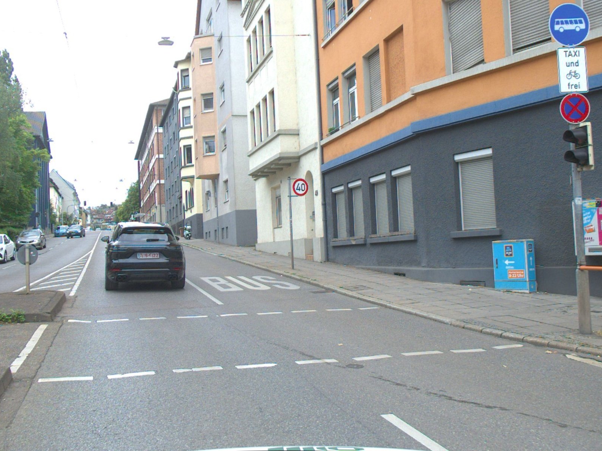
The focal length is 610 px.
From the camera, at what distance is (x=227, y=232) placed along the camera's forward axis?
3978 cm

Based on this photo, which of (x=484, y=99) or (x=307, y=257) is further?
(x=307, y=257)

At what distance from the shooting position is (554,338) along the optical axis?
27.6ft

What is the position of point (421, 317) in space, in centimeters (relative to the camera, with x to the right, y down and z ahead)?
(212, 156, 1080)

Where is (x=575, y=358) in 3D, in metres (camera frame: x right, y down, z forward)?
(3.31, 1.53, 7.44)

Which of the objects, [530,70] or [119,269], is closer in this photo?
[530,70]

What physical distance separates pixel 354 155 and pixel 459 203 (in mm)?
5534

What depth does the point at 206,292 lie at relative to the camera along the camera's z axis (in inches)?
586

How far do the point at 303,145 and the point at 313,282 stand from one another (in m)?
8.78

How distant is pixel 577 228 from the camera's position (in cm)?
1195

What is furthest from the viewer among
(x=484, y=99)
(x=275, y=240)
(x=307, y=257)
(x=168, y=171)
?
(x=168, y=171)

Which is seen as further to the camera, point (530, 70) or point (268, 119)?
point (268, 119)

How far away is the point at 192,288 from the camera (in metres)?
15.7

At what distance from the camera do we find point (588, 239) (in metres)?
11.8

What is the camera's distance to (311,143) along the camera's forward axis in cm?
2340

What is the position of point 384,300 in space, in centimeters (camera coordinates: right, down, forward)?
(174, 149, 1278)

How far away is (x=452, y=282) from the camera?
1466 centimetres

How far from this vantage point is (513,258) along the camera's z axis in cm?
1302

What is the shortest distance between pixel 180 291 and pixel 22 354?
779 centimetres

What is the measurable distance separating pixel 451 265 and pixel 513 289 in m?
1.98

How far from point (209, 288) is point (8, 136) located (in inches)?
1979

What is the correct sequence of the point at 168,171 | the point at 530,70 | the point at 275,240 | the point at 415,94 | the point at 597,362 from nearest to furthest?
the point at 597,362, the point at 530,70, the point at 415,94, the point at 275,240, the point at 168,171

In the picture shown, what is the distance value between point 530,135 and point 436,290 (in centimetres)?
378
